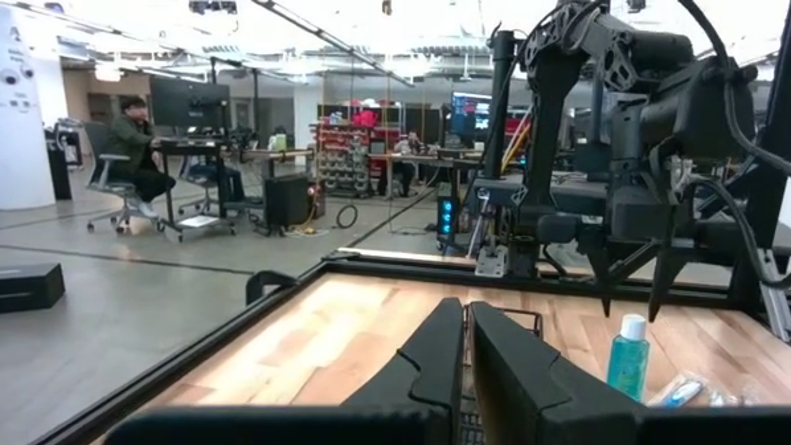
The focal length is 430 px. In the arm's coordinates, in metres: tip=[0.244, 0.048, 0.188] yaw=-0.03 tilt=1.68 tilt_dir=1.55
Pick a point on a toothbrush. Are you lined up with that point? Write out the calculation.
Toothbrush: at (689, 390)
Going straight down, the gripper lands: below the image
Error right in the image ≈ 0.263 m
Error up in the image ≈ 0.281 m
Image right, in the arm's axes = (cos(yaw), sin(yaw)) = (cos(-0.03), sin(-0.03)) = (1.000, -0.030)
Image up, in the arm's axes = (-sin(yaw), cos(yaw)) = (0.030, 1.000)
Move = error right × image right + error up × image up = 0.263 × (1.000, -0.030) + 0.281 × (0.030, 1.000) = (0.271, 0.273) m
Target = tip + move = (0.244, 0.048) + (0.271, 0.273) = (0.515, 0.321) m
Distance to move = √(0.271² + 0.273²) = 0.385 m
Lined up (within 0.02 m)? 0.385 ≥ 0.02, so no
